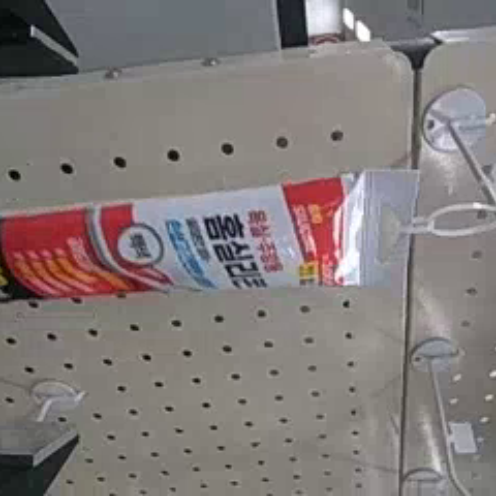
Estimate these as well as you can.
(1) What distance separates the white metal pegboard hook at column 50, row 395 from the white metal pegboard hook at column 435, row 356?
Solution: 11.3 in
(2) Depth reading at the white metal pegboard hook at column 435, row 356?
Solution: 12.9 in
